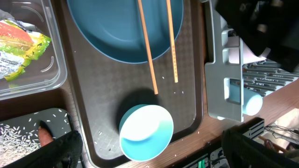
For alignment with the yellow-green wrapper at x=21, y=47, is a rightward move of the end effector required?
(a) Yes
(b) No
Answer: b
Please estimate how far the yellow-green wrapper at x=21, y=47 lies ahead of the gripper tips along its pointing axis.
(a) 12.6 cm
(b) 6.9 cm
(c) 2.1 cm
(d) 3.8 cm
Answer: a
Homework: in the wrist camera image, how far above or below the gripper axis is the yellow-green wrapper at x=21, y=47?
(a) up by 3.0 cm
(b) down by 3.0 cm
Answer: a
